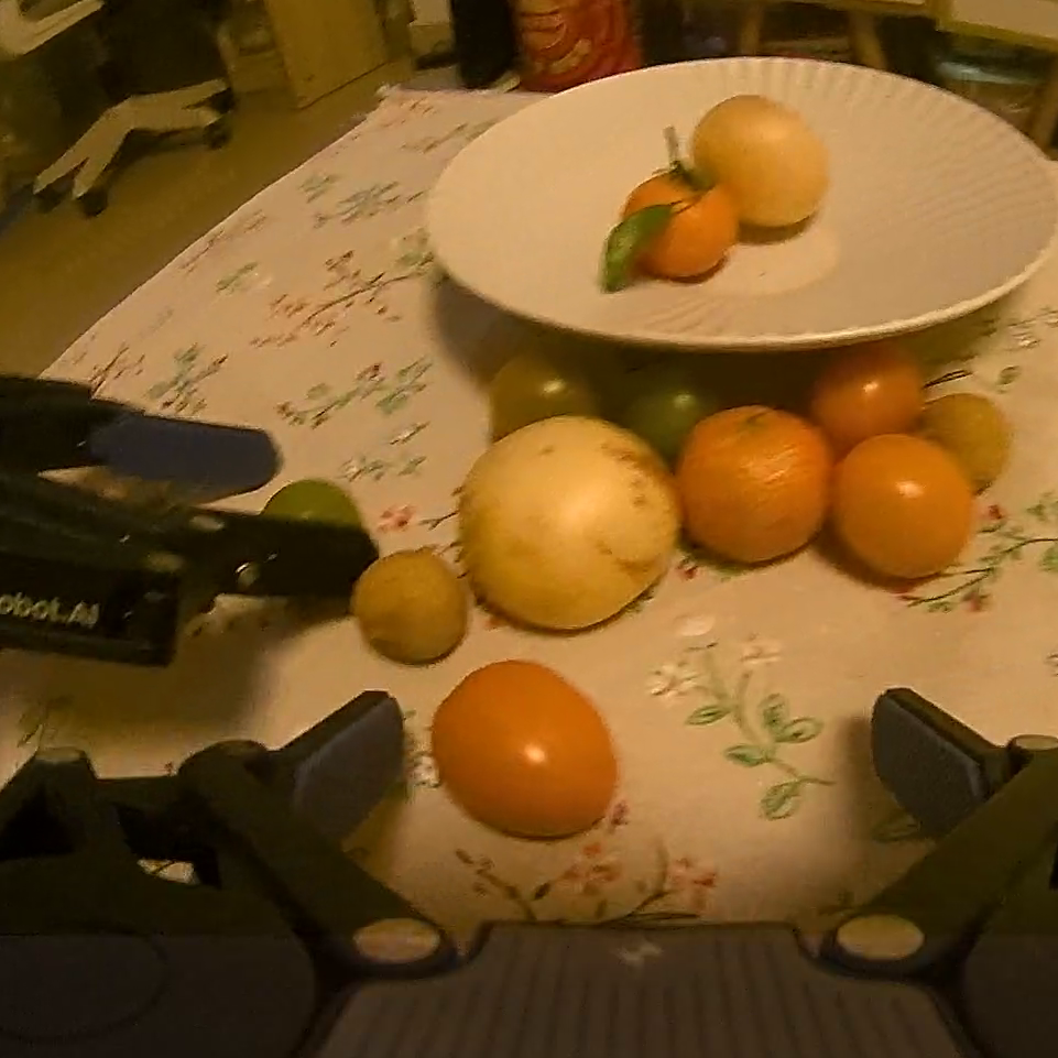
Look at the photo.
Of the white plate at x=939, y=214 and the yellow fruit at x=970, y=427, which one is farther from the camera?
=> The white plate
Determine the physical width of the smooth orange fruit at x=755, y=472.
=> 0.035m
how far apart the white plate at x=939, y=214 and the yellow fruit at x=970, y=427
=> 0.110m
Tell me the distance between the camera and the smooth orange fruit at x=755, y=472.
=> 0.184m
